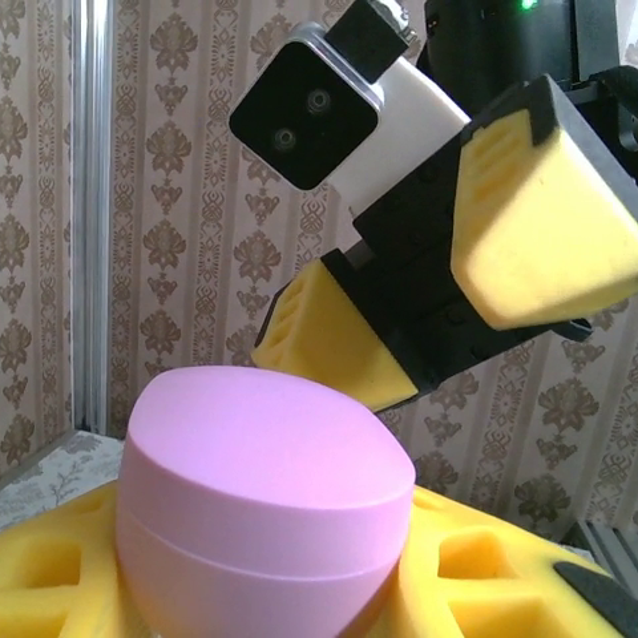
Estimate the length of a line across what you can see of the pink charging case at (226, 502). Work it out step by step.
Actual span ≈ 4.0 cm
Endpoints: (117, 502), (410, 502)
Span in pixels = 410 - 117 = 293 px
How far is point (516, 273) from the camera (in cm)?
9.7
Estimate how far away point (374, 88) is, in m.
0.175
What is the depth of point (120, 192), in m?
0.760
